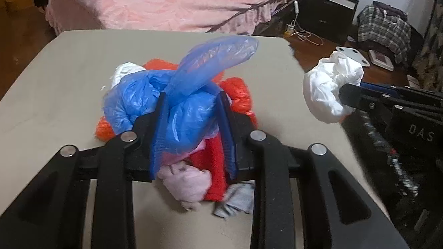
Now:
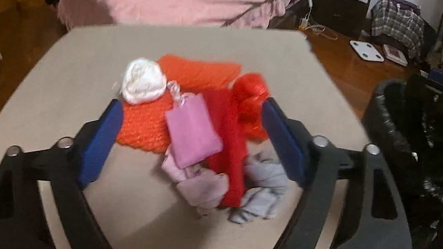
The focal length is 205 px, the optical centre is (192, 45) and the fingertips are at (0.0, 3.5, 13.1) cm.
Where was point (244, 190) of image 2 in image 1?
[226, 185]
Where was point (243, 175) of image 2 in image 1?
[225, 171]
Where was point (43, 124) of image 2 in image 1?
[35, 125]
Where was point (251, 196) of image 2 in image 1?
[233, 191]
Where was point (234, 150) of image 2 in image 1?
[216, 148]
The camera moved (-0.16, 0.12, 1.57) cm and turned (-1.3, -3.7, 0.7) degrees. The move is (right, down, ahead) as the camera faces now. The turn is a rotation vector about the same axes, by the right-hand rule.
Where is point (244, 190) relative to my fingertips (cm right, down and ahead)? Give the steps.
Match in image 1: (226, 185)
Lens distortion: too large to triangulate
Estimated depth ≈ 14.3 cm
Right of the camera ≈ 4.6 cm
Down from the camera ≈ 12.8 cm
Offset = (right, down, depth) - fingertips = (4.6, 12.8, 14.3) - (0.0, 3.5, 13.1) = (4.6, 9.3, 1.2) cm
Is that point where the fingertips would close? no
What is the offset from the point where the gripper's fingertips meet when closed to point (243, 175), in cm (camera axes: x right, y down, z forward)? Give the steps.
Match in image 1: (225, 171)
Lens distortion: too large to triangulate
Estimated depth ≈ 15.2 cm
Right of the camera ≈ 4.6 cm
Down from the camera ≈ 11.6 cm
Offset = (right, down, depth) - fingertips = (4.6, 11.6, 15.2) - (0.0, 3.5, 13.1) = (4.6, 8.1, 2.1) cm
Is that point where the fingertips would close? no
